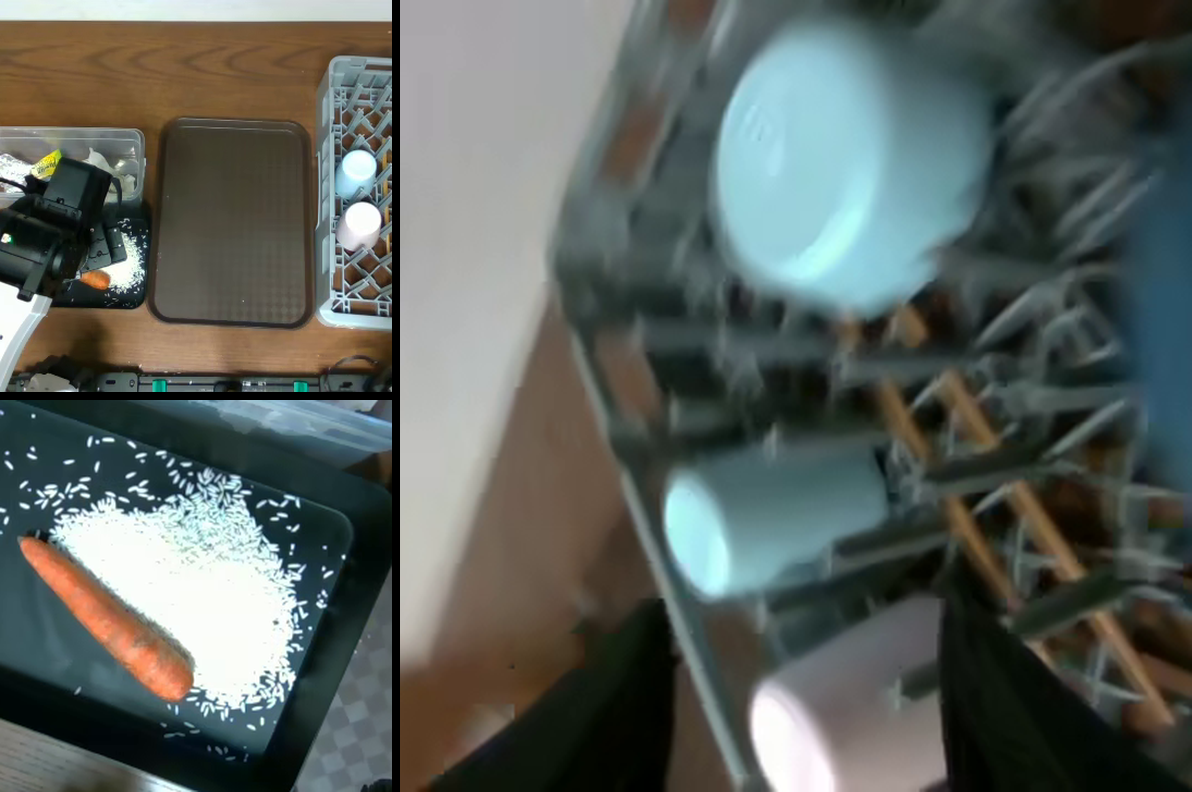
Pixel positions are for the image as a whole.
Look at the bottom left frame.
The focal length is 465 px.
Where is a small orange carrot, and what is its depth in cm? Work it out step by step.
Location: (105, 641)
Edges: (29, 537), (185, 694)
Size in the image = sqrt((185 - 29)**2 + (694 - 537)**2) = 221 px
Real size ~ 13.4 cm
Depth = focal length * real size / size in the image = 465 * 13.4 / 221 = 28.2 cm
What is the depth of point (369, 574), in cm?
26.1
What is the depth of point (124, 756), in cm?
27.8
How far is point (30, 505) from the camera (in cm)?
28.5
